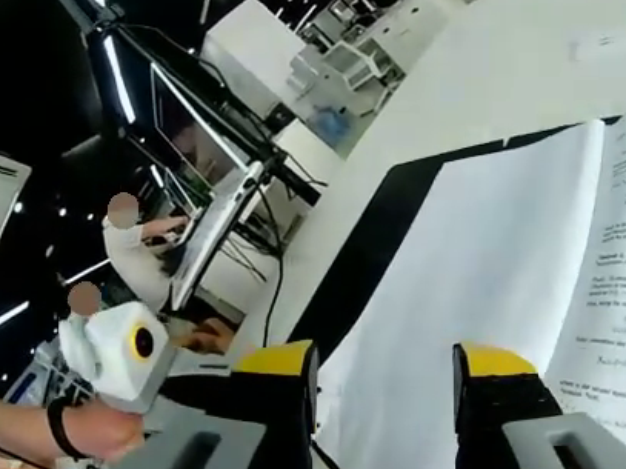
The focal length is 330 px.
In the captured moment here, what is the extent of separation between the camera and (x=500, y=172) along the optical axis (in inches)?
9.33

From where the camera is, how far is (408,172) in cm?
38.2

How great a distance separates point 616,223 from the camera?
0.118m

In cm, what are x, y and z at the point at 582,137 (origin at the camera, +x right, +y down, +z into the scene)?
(19.0, -6.8, 16.6)

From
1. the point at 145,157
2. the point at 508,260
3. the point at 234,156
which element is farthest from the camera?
the point at 145,157

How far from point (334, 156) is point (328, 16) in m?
3.678

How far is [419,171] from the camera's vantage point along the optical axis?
14.30 inches

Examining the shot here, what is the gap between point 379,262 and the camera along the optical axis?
31.8cm

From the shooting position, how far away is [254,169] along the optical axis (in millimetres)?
501

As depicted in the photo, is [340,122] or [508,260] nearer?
[508,260]

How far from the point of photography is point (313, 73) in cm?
344.0

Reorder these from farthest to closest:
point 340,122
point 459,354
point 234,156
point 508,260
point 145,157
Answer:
1. point 340,122
2. point 145,157
3. point 234,156
4. point 508,260
5. point 459,354

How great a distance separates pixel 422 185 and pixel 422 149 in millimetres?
78

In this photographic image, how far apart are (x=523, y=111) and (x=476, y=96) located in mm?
117

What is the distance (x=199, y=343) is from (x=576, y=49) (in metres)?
1.727

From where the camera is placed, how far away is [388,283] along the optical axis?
283 mm

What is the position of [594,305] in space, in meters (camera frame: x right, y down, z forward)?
(0.133, 0.039, 0.111)

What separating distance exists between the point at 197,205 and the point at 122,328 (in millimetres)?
1258

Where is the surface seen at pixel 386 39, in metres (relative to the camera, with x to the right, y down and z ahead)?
(0.574, -1.682, 2.384)

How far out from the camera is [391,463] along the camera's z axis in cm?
16.2

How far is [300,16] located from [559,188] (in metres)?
5.507

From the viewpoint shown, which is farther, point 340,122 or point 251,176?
point 340,122

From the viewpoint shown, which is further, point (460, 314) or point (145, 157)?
point (145, 157)
